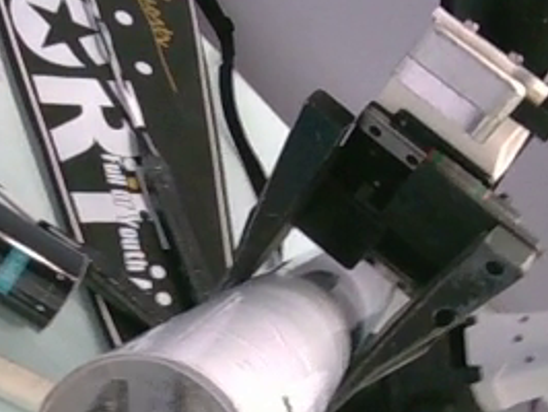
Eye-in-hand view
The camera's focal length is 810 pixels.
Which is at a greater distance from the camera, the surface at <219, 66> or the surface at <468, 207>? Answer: surface at <219, 66>
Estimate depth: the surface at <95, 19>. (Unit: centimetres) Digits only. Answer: 77.9
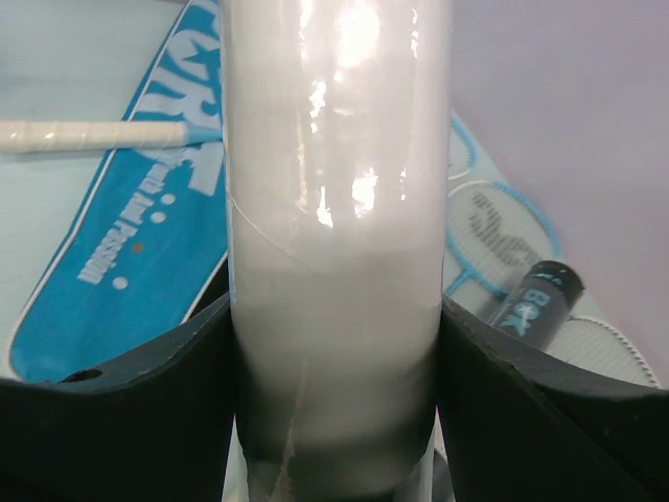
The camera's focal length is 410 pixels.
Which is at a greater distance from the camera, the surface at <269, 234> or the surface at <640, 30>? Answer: surface at <640, 30>
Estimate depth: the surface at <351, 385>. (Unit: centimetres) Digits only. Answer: 9.7
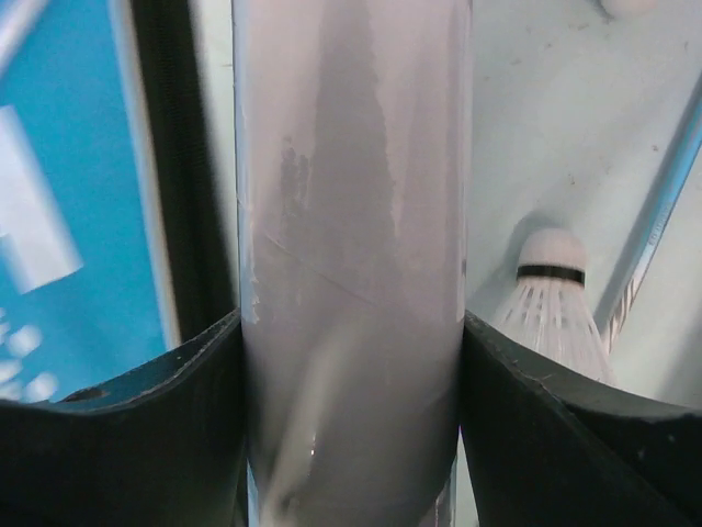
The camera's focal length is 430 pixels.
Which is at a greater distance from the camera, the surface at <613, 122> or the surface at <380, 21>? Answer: surface at <613, 122>
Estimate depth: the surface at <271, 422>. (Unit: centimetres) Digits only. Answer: 10.7
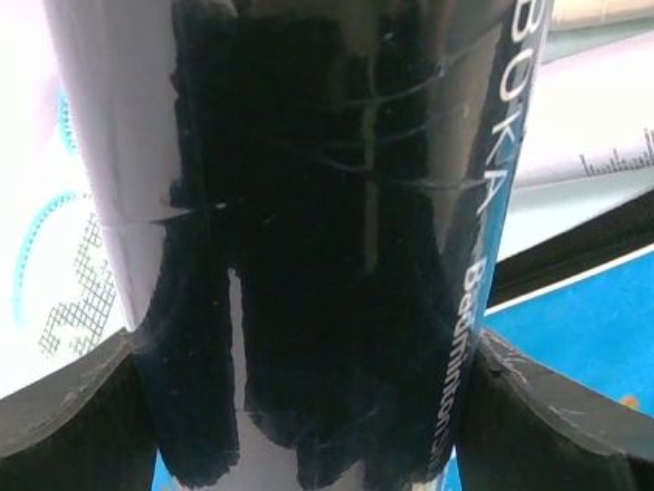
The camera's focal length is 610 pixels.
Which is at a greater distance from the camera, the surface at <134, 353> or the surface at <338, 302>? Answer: surface at <134, 353>
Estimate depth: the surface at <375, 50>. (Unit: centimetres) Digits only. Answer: 6.1
